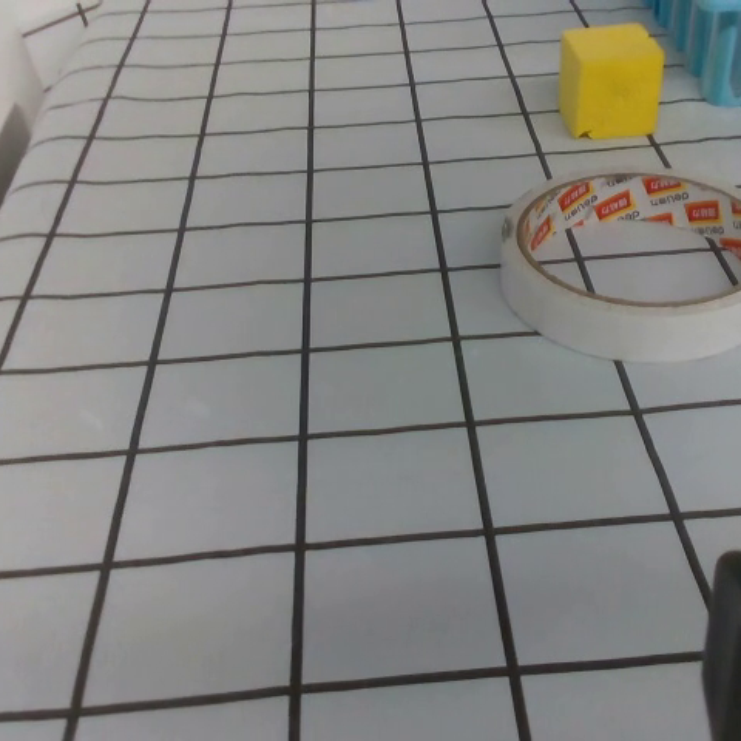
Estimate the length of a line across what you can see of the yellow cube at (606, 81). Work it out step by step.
Actual span ~ 4.4 cm
Edges: (561, 81), (661, 81)
Apparent span = 661 - 561 = 100 px
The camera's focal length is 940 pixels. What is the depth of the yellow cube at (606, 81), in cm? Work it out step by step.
Distance = focal length * actual span / apparent span = 940 * 4.4 / 100 = 41.4 cm
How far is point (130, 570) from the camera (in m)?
0.24
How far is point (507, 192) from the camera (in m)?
0.39
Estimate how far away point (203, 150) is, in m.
0.43
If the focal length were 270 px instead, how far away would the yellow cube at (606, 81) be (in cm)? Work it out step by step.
Distance = focal length * actual span / apparent span = 270 * 4.4 / 100 = 11.9 cm
